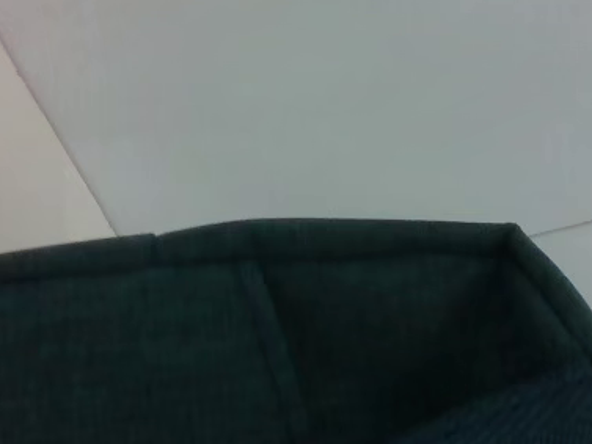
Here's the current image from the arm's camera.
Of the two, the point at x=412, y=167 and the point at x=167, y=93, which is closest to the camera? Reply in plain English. The point at x=167, y=93 is nearer the lens.
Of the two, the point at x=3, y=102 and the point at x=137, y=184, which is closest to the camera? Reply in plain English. The point at x=3, y=102 is nearer the lens.
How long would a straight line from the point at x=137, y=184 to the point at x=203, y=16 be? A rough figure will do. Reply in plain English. Approximately 13 centimetres.
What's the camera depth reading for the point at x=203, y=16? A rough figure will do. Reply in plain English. I'd say 46 centimetres.
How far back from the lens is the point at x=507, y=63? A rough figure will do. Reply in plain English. Roughly 52 centimetres.
